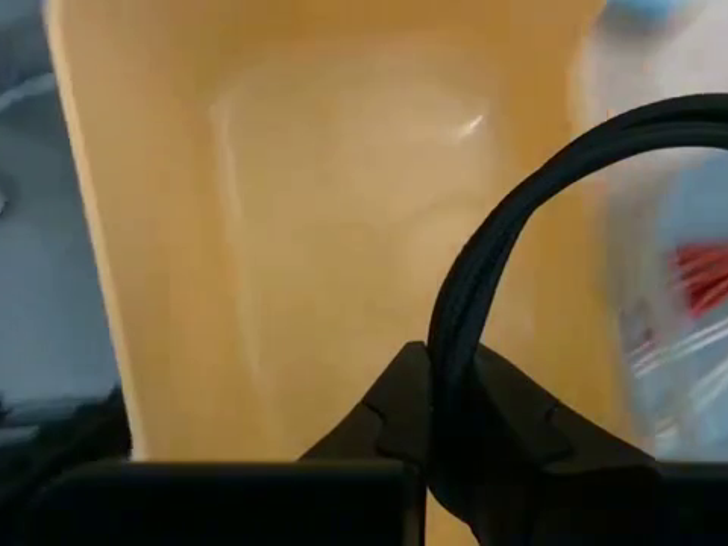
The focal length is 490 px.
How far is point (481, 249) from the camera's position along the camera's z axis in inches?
3.82

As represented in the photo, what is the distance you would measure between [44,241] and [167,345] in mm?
98

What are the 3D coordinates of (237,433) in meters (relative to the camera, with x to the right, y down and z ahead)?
(-0.046, 0.058, 0.179)

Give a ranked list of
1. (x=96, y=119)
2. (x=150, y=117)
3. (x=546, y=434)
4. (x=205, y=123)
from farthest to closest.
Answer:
(x=205, y=123) → (x=150, y=117) → (x=96, y=119) → (x=546, y=434)

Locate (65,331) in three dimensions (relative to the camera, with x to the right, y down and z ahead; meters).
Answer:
(-0.120, 0.024, 0.204)

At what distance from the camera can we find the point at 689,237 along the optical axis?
0.21 meters

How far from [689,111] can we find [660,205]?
13.0 centimetres

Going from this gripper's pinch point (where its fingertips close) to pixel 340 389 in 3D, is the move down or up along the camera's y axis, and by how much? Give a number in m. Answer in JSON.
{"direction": "down", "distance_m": 0.029}

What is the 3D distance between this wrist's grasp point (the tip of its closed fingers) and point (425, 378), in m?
0.03

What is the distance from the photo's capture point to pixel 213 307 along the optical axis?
180mm

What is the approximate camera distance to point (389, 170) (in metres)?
0.20

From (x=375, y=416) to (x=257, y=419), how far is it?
0.14m

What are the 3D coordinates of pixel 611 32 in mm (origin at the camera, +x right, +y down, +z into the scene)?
(107, -104, 204)

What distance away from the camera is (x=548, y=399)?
7.3 centimetres

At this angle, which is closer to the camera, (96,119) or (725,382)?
(96,119)

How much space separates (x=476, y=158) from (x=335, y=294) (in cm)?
8.2

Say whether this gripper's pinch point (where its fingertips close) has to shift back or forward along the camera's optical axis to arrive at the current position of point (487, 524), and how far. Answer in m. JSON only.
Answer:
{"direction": "back", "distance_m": 0.032}

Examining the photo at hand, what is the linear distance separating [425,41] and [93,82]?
0.416ft

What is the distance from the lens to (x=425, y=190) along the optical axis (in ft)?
0.67

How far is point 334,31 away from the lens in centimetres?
19.3

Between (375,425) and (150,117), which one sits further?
(150,117)

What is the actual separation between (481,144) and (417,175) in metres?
0.03

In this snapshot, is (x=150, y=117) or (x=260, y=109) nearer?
(x=150, y=117)

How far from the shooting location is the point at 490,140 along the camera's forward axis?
0.20 metres

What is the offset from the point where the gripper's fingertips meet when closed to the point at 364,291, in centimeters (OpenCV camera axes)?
(-1.6, -1.1, 9.5)

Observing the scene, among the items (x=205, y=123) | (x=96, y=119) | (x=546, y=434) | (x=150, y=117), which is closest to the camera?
(x=546, y=434)

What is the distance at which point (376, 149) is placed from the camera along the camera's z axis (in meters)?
0.20
